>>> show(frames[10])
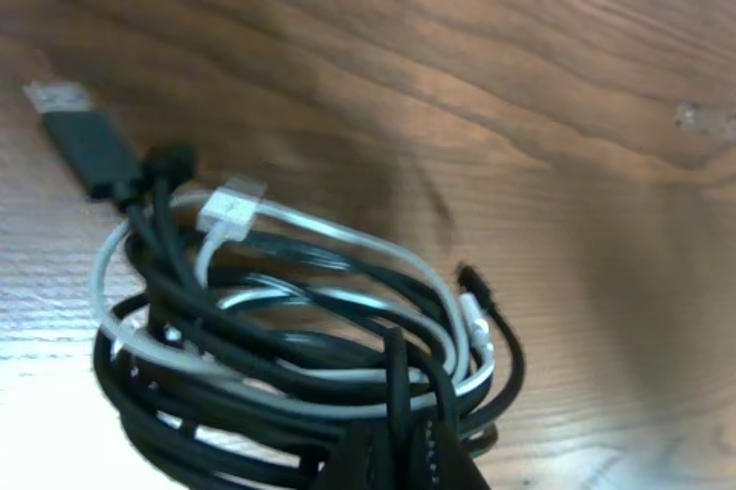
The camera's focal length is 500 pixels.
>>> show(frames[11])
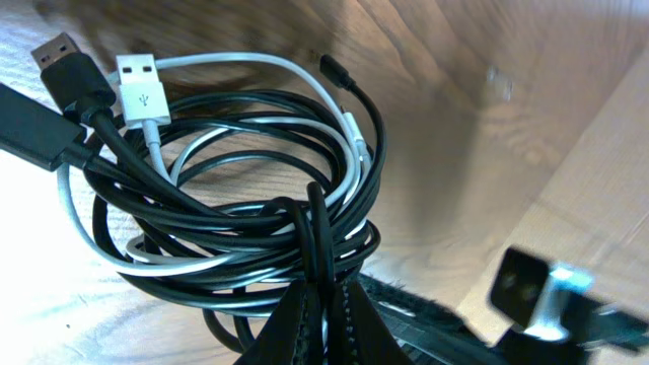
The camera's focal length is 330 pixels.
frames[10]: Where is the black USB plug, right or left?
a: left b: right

a

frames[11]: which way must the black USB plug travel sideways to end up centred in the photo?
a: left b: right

b

